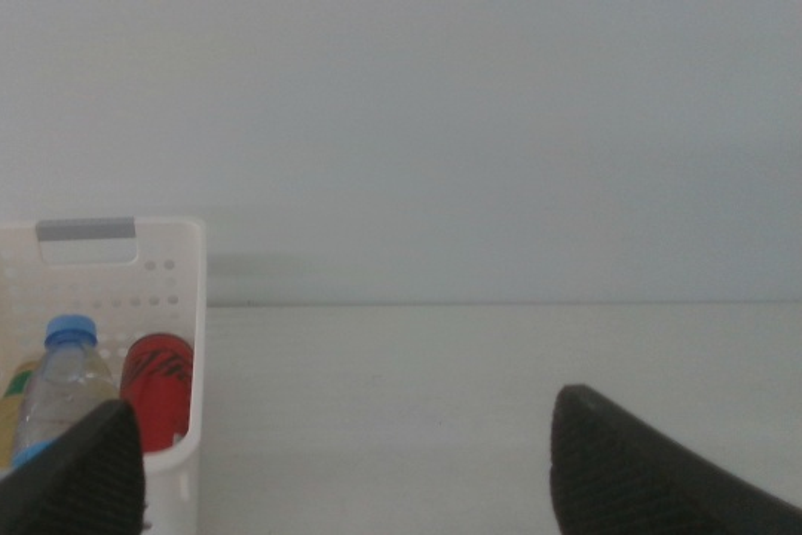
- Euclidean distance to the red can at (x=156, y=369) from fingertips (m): 0.395
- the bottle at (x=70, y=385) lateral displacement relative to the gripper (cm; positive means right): -16.1
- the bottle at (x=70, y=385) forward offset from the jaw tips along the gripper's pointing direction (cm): 26.1
